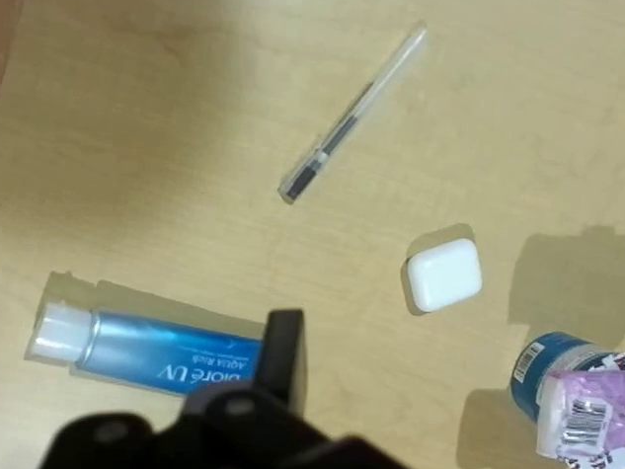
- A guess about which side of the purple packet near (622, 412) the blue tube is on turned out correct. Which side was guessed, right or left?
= left
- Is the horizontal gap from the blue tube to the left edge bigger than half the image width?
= no
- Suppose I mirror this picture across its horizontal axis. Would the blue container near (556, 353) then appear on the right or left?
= right
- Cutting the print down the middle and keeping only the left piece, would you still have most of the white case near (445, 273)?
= no
